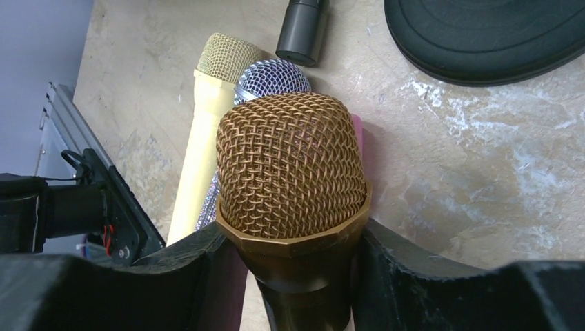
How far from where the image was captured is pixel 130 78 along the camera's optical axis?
0.373 metres

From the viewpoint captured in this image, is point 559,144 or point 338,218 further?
point 559,144

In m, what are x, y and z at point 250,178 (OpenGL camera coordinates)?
(-0.015, -0.003, -0.093)

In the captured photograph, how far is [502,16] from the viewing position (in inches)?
5.20

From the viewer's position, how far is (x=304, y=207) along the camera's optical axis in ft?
0.302

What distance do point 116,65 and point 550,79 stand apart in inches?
18.00

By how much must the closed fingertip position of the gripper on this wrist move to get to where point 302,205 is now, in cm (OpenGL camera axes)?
(0.3, 1.5, 5.7)

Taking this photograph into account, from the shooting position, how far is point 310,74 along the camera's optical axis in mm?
210

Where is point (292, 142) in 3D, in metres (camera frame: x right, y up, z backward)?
(-0.002, 0.008, -0.092)

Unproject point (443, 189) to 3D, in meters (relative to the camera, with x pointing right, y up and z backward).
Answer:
(0.078, -0.010, -0.159)

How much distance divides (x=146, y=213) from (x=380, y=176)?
0.939ft

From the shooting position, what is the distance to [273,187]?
3.61 inches

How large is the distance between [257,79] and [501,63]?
125 millimetres

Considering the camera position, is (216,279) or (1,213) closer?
(216,279)

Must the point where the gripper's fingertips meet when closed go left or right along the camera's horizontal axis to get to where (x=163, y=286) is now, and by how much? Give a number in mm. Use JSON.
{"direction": "left", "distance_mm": 20}

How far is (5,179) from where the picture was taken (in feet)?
0.977

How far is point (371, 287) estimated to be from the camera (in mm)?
88

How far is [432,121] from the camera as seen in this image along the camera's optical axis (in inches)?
6.40

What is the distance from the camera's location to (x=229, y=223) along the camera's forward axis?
0.318 ft

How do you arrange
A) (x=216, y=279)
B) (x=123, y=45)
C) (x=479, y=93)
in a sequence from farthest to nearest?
(x=123, y=45) → (x=479, y=93) → (x=216, y=279)

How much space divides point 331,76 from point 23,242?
34.3 cm

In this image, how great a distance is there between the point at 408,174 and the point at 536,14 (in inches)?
3.55

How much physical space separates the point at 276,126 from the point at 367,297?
0.061m

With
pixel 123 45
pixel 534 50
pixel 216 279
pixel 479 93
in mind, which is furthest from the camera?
pixel 123 45

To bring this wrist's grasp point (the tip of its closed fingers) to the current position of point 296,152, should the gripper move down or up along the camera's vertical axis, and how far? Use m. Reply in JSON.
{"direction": "up", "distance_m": 0.032}

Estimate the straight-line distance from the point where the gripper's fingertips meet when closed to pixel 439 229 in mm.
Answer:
79

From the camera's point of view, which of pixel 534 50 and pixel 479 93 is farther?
pixel 479 93
